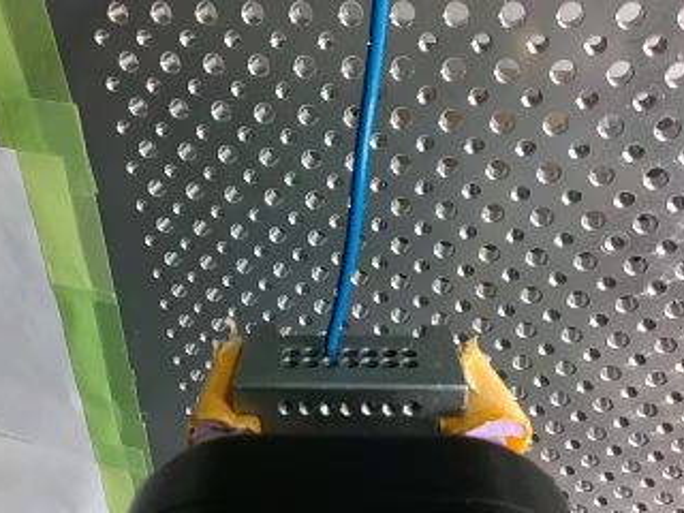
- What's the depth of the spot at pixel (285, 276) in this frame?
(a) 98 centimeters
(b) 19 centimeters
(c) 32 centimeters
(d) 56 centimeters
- (c)
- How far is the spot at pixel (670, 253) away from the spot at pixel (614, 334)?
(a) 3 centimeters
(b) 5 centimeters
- (b)
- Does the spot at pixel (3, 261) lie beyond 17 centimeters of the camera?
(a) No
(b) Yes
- (b)
